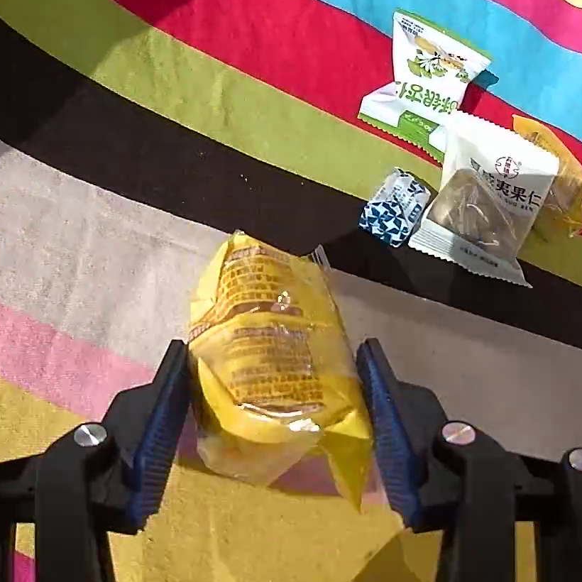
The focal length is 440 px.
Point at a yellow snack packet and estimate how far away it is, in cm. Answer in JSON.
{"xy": [268, 348], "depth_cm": 9.2}
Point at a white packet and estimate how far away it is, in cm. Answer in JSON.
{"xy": [497, 179], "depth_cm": 19.4}
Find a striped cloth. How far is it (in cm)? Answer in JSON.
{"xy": [28, 47], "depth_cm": 15.3}
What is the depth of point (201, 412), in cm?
9.5
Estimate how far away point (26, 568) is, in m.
0.077
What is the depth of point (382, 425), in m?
0.089
